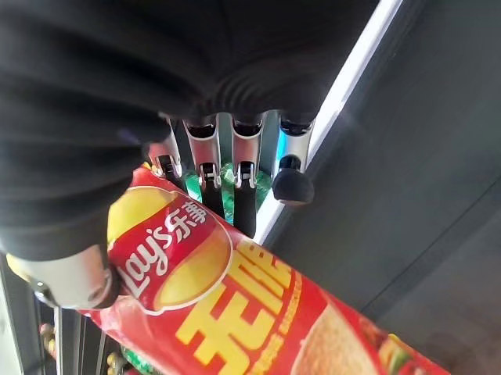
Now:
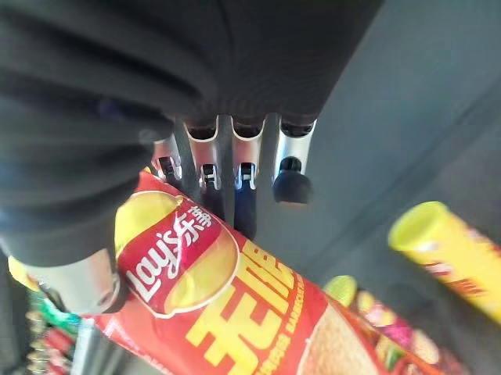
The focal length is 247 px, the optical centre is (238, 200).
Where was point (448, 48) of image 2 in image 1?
[486, 133]
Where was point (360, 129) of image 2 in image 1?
[419, 195]
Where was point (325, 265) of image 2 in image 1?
[400, 310]
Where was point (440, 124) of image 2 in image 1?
[489, 189]
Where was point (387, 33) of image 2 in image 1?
[431, 126]
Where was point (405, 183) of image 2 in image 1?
[467, 237]
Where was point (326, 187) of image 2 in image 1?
[393, 242]
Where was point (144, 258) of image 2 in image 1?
moved
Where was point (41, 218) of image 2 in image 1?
on the gripper
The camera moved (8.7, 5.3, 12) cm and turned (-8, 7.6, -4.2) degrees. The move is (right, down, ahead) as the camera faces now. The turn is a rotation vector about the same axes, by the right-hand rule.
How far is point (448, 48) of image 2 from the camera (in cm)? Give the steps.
Match in image 1: (486, 133)
Lens distortion: small
Corrected for the turn = (486, 133) rotated by (8, -7.6, 4.2) degrees = (441, 121)
Disparity in y = 121 - 48 = 73 px
Pixels from centre = 121 - 200 = -79 px
Depth = (focal length * move down - pixels from centre * move ahead) / disparity = (247 * 5.3 - (-79) * 12) / 73 = (1309.1 - (-948)) / 73 = 2257.1 / 73 = 30.9 cm
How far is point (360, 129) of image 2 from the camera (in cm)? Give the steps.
Match in image 1: (419, 195)
Lens distortion: small
Corrected for the turn = (419, 195) rotated by (8, -7.6, 4.2) degrees = (375, 173)
Disparity in y = 173 - 129 = 44 px
Pixels from centre = 173 - 200 = -27 px
Depth = (focal length * move down - pixels from centre * move ahead) / disparity = (247 * 5.3 - (-27) * 12) / 44 = (1309.1 - (-324)) / 44 = 1633.1 / 44 = 37.1 cm
